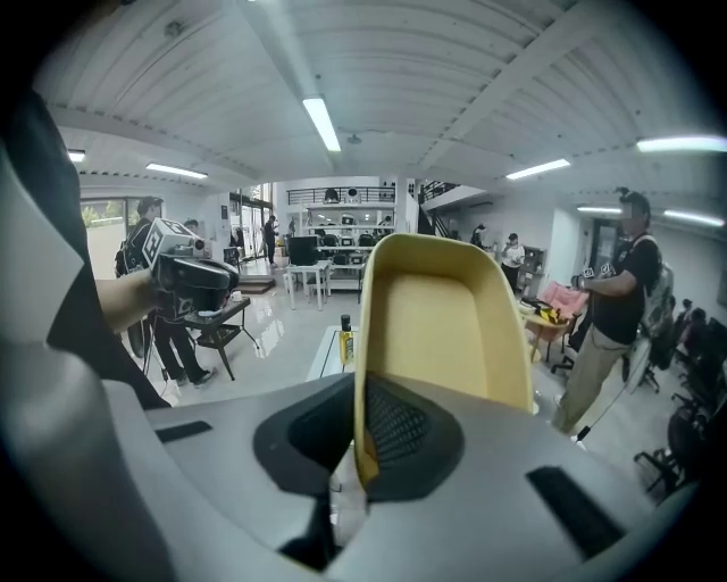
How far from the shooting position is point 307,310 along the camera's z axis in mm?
2906

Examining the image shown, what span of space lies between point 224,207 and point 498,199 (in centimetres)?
853.9

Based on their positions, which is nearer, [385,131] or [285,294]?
[385,131]

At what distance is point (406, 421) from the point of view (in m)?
0.065

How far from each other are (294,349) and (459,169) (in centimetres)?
464.9

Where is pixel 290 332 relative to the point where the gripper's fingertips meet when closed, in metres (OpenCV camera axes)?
(-1.010, 0.581, 2.157)

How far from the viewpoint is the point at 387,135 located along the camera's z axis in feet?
7.063

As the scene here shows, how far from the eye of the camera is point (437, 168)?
10.592 feet

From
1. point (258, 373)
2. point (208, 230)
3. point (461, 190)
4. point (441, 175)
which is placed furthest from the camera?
point (461, 190)

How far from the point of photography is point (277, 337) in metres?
2.142

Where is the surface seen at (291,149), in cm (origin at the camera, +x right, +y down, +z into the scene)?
(-127.1, -246.5, 244.1)

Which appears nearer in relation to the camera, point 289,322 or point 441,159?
point 289,322

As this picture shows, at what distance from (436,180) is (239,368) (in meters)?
4.822

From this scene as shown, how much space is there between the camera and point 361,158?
304.7 cm

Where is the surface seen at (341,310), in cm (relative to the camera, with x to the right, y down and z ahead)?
(-37.1, 40.9, 295.2)

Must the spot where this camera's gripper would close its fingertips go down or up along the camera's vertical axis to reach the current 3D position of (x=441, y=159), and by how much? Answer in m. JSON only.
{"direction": "up", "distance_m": 2.621}

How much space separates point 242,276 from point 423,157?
5.419 metres

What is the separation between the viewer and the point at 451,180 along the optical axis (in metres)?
3.301

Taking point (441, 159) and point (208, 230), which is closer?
point (441, 159)

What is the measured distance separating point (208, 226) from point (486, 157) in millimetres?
6813

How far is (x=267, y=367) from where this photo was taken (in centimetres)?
158.7

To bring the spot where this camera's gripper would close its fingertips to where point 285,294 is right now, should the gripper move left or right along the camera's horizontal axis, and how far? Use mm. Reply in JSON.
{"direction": "left", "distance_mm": 1696}

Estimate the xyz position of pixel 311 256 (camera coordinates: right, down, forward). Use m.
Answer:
(-0.864, -0.530, 2.824)

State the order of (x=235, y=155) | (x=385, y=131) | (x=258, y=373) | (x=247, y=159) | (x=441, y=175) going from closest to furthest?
(x=258, y=373)
(x=385, y=131)
(x=235, y=155)
(x=247, y=159)
(x=441, y=175)

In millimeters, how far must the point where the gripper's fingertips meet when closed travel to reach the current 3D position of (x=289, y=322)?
2716

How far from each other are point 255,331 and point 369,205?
298.5 cm

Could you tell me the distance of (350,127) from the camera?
173.8cm
